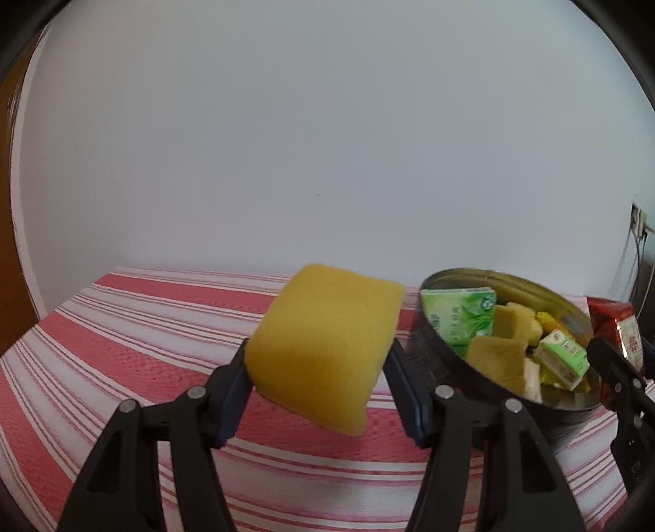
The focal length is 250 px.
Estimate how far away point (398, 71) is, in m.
0.302
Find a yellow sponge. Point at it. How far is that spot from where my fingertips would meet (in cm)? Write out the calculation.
Where the fingertips would meet: at (323, 338), depth ≈ 13.1 cm
Yellow sponge: at (328, 348), depth ≈ 9.1 cm
Ahead = object depth − fingertip depth = 9.1 − 13.1 = -4.0 cm
Right of the fingertips ≈ 0.2 cm
Down from the fingertips ≈ -0.7 cm
Distance = √(ahead² + right² + down²) = √((-4.0)² + 0.2² + (-0.7)²) = 4.1 cm
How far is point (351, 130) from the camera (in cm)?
36.7
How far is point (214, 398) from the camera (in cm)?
7.3
